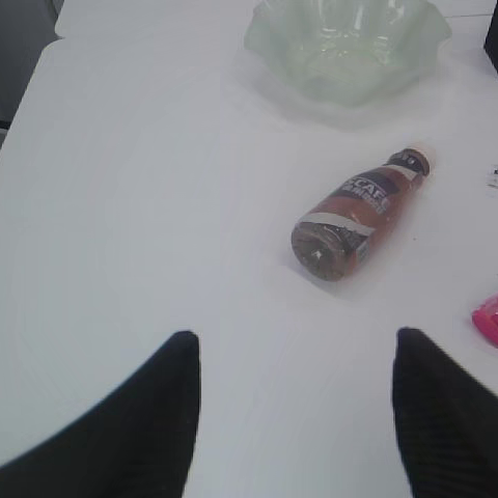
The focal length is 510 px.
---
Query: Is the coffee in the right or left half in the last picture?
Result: right
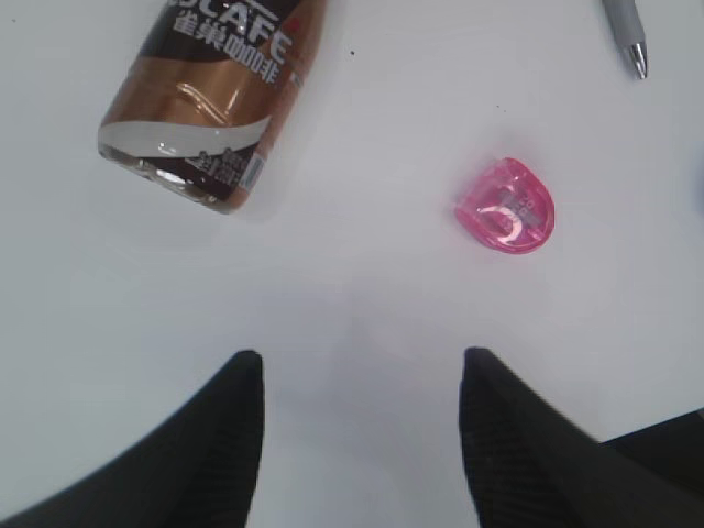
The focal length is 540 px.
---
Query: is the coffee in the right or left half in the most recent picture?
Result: left
